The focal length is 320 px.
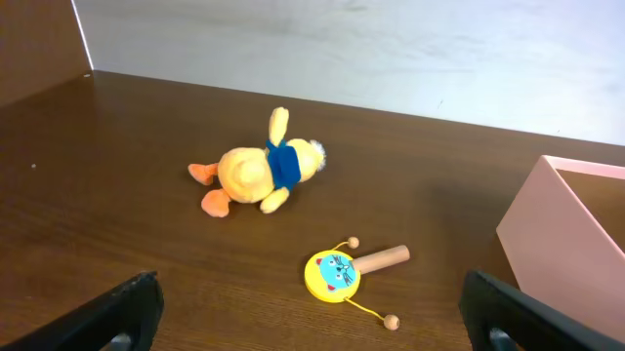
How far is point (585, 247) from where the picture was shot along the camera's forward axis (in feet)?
0.76

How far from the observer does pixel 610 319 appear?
0.662 ft

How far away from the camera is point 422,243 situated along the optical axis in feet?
1.10

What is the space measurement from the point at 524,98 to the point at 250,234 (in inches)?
20.86

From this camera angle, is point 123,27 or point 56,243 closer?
point 56,243

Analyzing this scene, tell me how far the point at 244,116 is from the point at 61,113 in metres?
0.29

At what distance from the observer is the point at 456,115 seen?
59.0 cm

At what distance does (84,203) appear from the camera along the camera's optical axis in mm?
338

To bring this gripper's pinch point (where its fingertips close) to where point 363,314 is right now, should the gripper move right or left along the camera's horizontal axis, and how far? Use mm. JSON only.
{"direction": "right", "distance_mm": 43}

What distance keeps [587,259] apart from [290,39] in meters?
0.51

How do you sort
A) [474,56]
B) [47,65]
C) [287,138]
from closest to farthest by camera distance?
1. [287,138]
2. [474,56]
3. [47,65]

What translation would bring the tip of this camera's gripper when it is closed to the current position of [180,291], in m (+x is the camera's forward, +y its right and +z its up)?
(0.169, -0.111, -0.063)

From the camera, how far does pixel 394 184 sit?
0.42 metres

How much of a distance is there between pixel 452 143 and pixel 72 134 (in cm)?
58.0

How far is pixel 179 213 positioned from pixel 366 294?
0.692 feet

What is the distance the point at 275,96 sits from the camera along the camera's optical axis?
0.62m

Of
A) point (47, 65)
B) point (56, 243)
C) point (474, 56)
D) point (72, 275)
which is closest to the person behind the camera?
point (72, 275)

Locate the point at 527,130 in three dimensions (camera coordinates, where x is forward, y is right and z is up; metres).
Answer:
(0.583, 0.398, 0.086)

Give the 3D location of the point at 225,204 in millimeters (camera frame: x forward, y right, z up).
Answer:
(339, -94, -30)

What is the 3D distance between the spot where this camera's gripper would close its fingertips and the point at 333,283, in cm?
18.9

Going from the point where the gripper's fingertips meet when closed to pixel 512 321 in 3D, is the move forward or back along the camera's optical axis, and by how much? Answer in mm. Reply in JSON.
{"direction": "back", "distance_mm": 23}

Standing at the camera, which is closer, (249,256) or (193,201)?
(249,256)

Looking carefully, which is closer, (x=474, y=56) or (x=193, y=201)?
(x=193, y=201)

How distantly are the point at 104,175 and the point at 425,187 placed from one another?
40.2cm

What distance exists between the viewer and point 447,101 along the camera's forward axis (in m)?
0.58

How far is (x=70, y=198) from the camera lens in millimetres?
343

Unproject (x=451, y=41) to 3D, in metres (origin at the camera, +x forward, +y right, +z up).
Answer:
(0.520, 0.229, 0.223)
